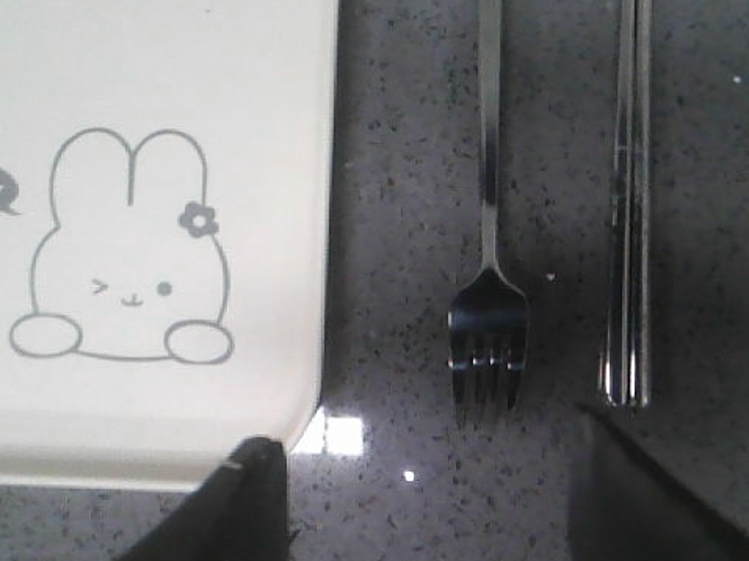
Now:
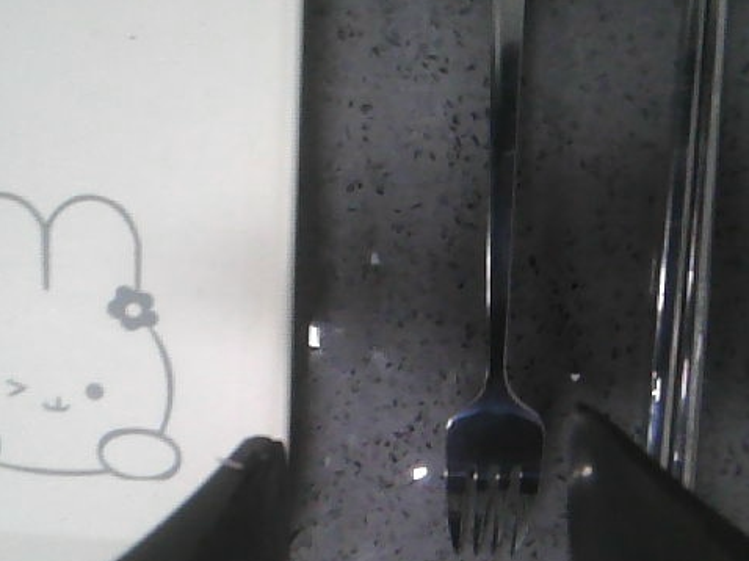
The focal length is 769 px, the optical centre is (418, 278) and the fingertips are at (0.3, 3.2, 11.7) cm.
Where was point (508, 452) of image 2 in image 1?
[499, 333]
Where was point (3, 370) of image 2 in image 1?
[90, 272]
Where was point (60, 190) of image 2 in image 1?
[145, 126]
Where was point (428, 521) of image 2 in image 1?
[436, 401]
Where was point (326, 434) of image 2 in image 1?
[351, 326]
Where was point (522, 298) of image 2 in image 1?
[507, 212]
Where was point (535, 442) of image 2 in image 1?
[520, 325]
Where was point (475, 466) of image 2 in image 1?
[474, 351]
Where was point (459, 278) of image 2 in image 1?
[457, 197]
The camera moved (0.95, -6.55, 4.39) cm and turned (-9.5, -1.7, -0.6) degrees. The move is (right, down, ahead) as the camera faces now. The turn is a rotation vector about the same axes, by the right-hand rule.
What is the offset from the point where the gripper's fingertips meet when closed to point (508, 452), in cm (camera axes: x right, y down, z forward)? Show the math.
In image 1: (499, 333)
Lens distortion: small
Without the rotation = (499, 333) rotated by (9.5, 1.7, 0.6) degrees = (522, 206)
Shift in y = 206 - 452 = -246 px
Pixels from centre = 206 - 278 = -72 px
Depth = (focal length * move down - pixels from centre * move ahead) / shift = (769 * (-6.55) - (-72) * 4.39) / (-246) = (-5036.95 - (-316.08)) / (-246) = -4720.87 / (-246) = 19.2 cm
Right of the camera = (x - centre x) * depth / focal length = (508 - 418) * 19.2 / 769 = 2.2 cm
Down from the camera = (y - centre y) * depth / focal length = (452 - 278) * 19.2 / 769 = 4.3 cm
Offset = (right, down, depth) - fingertips = (2.2, 4.3, 19.2) - (0.3, 3.2, 11.7) = (1.9, 1.1, 7.5) cm
Between the fingers? no
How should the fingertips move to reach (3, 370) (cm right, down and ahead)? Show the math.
In image 1: (90, 272)
Lens distortion: small
Without the rotation = (90, 272) rotated by (9.5, 1.7, 0.6) degrees = (113, 141)
Shift in y = 141 - 370 = -229 px
Pixels from centre = 141 - 278 = -137 px
Depth = (focal length * move down - pixels from centre * move ahead) / shift = (769 * (-6.55) - (-137) * 4.39) / (-229) = (-5036.95 - (-601.43)) / (-229) = -4435.52 / (-229) = 19.4 cm
Right of the camera ≈ -10.3 cm
Down from the camera ≈ 2.3 cm
Offset = (right, down, depth) - fingertips = (-10.3, 2.3, 19.4) - (0.3, 3.2, 11.7) = (-10.6, -0.9, 7.7) cm
Between the fingers? no
